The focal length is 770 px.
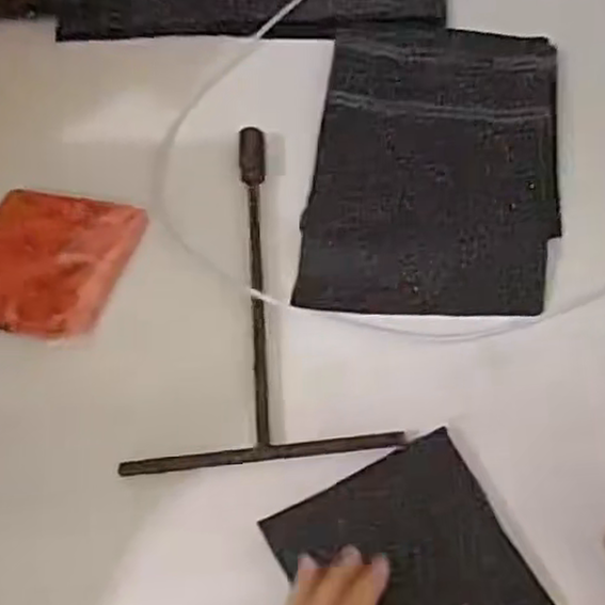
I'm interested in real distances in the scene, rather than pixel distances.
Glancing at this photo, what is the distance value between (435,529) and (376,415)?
88mm

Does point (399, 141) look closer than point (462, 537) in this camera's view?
No

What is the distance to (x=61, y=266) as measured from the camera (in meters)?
0.588

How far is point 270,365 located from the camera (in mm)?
539

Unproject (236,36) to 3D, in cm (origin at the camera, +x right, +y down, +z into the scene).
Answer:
(-6.3, -26.0, 75.6)

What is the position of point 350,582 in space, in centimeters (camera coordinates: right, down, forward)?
(2.6, 14.4, 39.6)

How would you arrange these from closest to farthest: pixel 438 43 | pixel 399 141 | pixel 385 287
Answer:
pixel 385 287 < pixel 399 141 < pixel 438 43

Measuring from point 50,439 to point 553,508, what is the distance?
32.7cm

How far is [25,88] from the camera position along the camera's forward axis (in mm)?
711

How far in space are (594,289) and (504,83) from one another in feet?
0.737

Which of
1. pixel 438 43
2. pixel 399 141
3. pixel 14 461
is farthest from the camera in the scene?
pixel 438 43

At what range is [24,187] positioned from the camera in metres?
0.651

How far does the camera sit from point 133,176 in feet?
2.175

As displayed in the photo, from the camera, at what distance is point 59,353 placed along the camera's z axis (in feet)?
1.835

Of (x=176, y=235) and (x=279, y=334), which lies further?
(x=176, y=235)

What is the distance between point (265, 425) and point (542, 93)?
1.286 feet

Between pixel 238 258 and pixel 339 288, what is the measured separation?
0.288ft

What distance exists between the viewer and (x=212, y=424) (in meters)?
0.528

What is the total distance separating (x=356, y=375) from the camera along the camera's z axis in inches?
21.18

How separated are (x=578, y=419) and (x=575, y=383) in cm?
2.7

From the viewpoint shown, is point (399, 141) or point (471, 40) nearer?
point (399, 141)

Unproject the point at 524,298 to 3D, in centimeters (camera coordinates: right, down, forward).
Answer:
(16.6, -0.3, 55.9)

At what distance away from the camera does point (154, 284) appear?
0.596m
